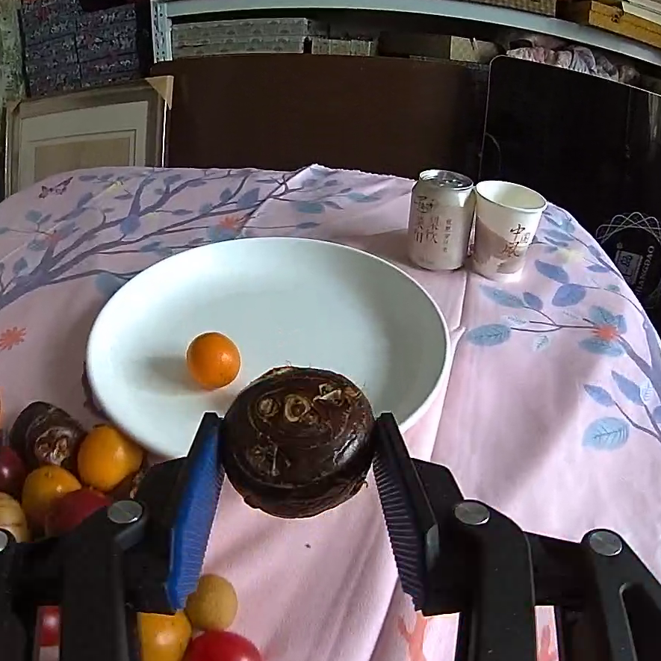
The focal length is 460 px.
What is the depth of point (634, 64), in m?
0.930
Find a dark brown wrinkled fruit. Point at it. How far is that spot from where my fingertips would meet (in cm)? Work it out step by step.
Where the fingertips would meet: at (304, 437), depth ≈ 12.9 cm
Dark brown wrinkled fruit: at (298, 440), depth ≈ 10.9 cm
Ahead = object depth - fingertip depth = 10.9 - 12.9 = -2.0 cm
Right of the fingertips ≈ -0.2 cm
Down from the fingertips ≈ -0.5 cm
Total distance = sqrt(ahead^2 + right^2 + down^2) = sqrt((-2.0)^2 + (-0.2)^2 + (-0.5)^2) = 2.1 cm
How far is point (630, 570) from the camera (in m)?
0.051
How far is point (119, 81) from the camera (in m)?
1.237
